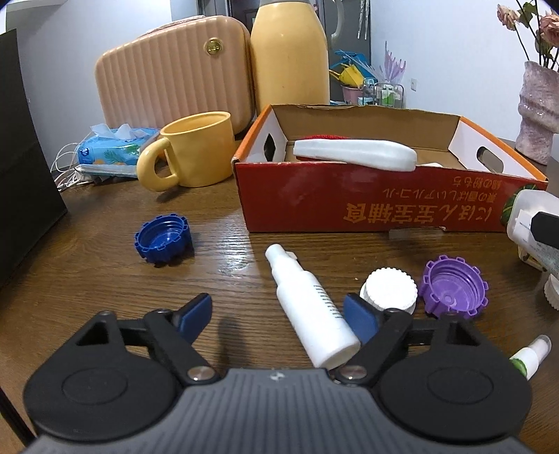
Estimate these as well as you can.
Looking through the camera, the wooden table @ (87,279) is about 0.204 m away.
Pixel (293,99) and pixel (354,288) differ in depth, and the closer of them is pixel (354,288).
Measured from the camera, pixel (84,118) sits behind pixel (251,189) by 2.137 m.
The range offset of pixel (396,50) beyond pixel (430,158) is 1.217 m.
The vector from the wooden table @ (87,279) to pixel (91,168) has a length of 0.245 m.
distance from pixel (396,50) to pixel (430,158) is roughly 1.959 m
